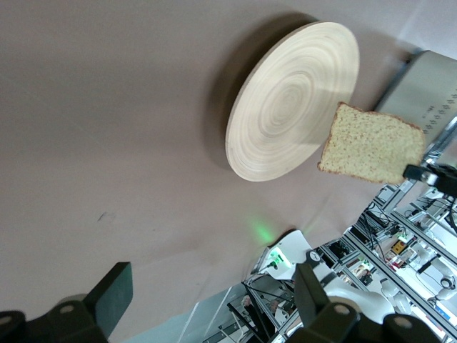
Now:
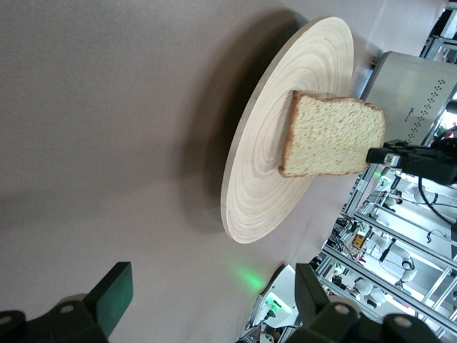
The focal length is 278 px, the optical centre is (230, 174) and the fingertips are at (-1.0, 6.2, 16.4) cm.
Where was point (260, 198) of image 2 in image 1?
[264, 151]
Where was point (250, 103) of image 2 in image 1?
[251, 75]
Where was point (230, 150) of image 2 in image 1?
[236, 102]
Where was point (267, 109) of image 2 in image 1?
[273, 83]
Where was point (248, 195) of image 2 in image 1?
[252, 143]
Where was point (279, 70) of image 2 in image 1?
[280, 56]
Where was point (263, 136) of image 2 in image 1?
[270, 103]
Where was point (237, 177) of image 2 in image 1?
[242, 126]
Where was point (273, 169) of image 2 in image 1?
[279, 132]
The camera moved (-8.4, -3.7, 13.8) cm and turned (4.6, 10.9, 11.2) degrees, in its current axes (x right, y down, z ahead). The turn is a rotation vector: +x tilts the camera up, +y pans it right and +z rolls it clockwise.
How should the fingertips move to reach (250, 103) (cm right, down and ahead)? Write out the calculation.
Same point in image 1: (251, 75)
Lens distortion: small
Corrected for the turn = (251, 75) rotated by (-4.6, -10.9, -11.2) degrees = (181, 102)
Shift in x = 181 - 250 = -69 px
Pixels from centre = 181 - 230 = -49 px
Depth = (focal length × move right - pixels from centre × move ahead) / shift = (278 × (-8.4) - (-49) × 13.8) / (-69) = (-2335.2 - (-676.2)) / (-69) = -1659 / (-69) = 24.0 cm
Right of the camera = (x - centre x) × depth / focal length = (250 - 230) × 24.0 / 278 = 1.7 cm
Down from the camera = (y - centre y) × depth / focal length = (103 - 174) × 24.0 / 278 = -6.1 cm
Offset = (right, down, depth) - fingertips = (1.7, -6.1, 24.0) - (-1.0, 6.2, 16.4) = (2.7, -12.3, 7.6) cm
Between the fingers? no
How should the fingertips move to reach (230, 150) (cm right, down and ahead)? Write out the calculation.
Same point in image 1: (236, 102)
Lens distortion: small
Corrected for the turn = (236, 102) rotated by (-4.6, -10.9, -11.2) degrees = (171, 130)
Shift in x = 171 - 230 = -59 px
Pixels from centre = 171 - 230 = -59 px
Depth = (focal length × move right - pixels from centre × move ahead) / shift = (278 × (-8.4) - (-59) × 13.8) / (-59) = (-2335.2 - (-814.2)) / (-59) = -1521 / (-59) = 25.8 cm
Right of the camera = (x - centre x) × depth / focal length = (230 - 230) × 25.8 / 278 = 0.0 cm
Down from the camera = (y - centre y) × depth / focal length = (150 - 174) × 25.8 / 278 = -2.2 cm
Offset = (right, down, depth) - fingertips = (0.0, -2.2, 25.8) - (-1.0, 6.2, 16.4) = (1.0, -8.4, 9.4) cm
Between the fingers? no
